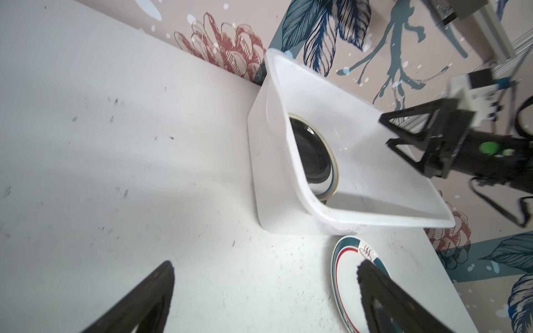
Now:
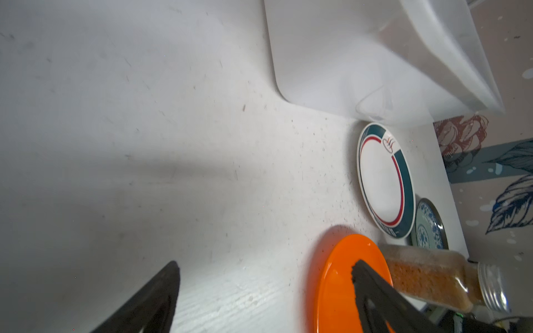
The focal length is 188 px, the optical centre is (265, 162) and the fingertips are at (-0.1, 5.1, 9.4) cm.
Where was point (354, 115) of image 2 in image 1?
[328, 233]
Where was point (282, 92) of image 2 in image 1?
[263, 226]
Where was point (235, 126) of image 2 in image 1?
[226, 260]
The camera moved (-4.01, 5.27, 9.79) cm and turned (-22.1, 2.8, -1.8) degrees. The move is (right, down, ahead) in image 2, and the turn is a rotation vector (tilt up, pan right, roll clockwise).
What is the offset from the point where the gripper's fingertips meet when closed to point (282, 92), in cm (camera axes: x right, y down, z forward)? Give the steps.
In image 1: (263, 226)
Lens distortion: small, but non-square pixels can throw off triangulation
Depth by eye ≈ 22.1 cm
Right of the camera ≈ 2.0 cm
Down from the camera ≈ -7.7 cm
From the fingertips = (right, down, depth) - fingertips = (2.0, -7.7, 22.1) - (-0.1, 5.1, 9.4) = (2.1, -12.8, 12.7) cm
Would the fingertips close on that exact spot? no
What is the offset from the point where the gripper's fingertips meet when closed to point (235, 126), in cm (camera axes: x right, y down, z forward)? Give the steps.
In image 1: (226, 260)
Lens distortion: small, but non-square pixels can throw off triangulation
Depth by eye ≈ 18.9 cm
Right of the camera ≈ -3.0 cm
Down from the camera ≈ -3.4 cm
From the fingertips = (right, down, depth) - fingertips = (-3.0, -3.4, 18.9) - (-0.1, 5.1, 9.4) = (-2.9, -8.5, 9.5) cm
Would the fingertips close on that exact spot? no
